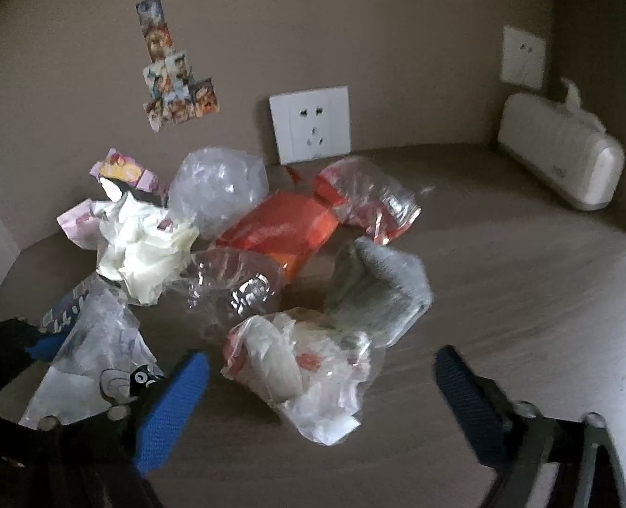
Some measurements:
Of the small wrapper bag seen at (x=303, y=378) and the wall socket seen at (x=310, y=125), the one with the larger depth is the wall socket.
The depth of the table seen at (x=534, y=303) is 15.3 centimeters.
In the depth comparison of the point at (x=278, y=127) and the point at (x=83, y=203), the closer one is the point at (x=83, y=203).
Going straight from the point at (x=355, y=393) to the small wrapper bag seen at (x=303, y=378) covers 2.4 centimeters.
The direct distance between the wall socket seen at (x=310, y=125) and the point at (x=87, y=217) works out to 25.6 centimeters.
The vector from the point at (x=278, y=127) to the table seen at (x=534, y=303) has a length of 29.1 centimeters.
